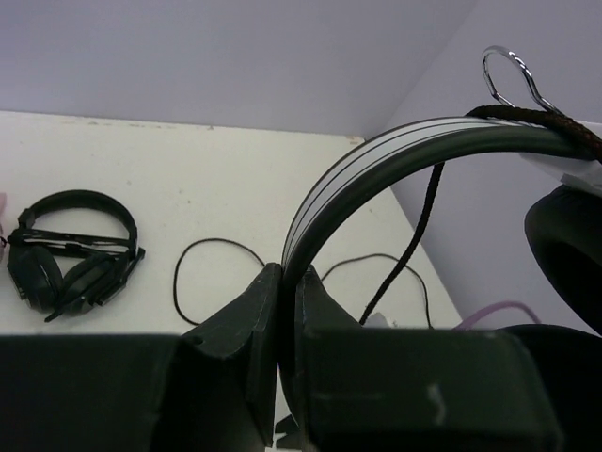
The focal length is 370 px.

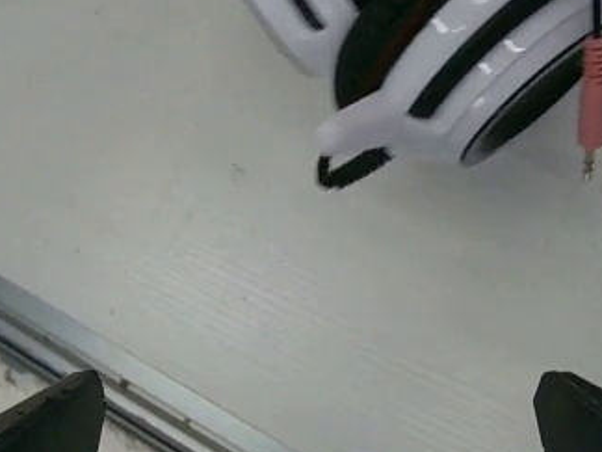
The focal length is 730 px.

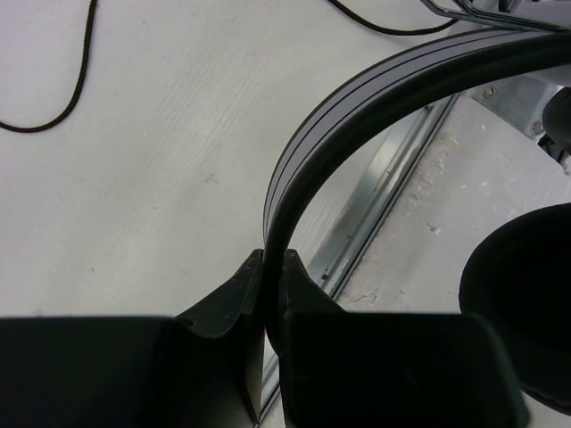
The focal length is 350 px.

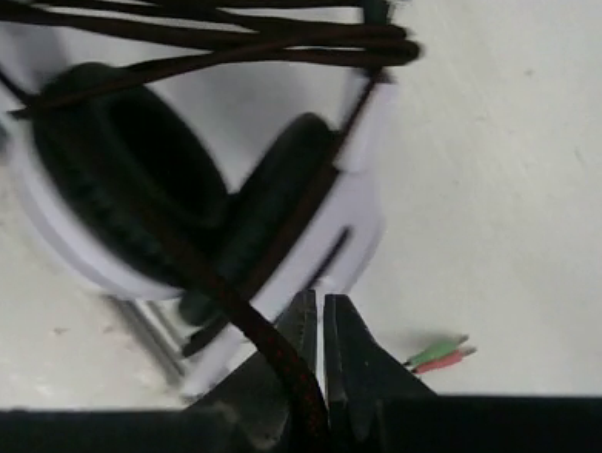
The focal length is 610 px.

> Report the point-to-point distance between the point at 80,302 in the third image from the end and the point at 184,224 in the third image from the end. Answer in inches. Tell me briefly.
It's about 3.1 in.
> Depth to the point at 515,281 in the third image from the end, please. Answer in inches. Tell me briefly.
13.1 in from the camera.
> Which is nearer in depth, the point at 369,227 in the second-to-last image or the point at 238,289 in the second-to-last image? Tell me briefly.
It's the point at 238,289 in the second-to-last image.
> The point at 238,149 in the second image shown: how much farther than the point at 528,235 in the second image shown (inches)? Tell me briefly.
Looks like 2.1 in.
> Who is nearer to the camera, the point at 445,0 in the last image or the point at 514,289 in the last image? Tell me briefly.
The point at 445,0 in the last image is nearer.
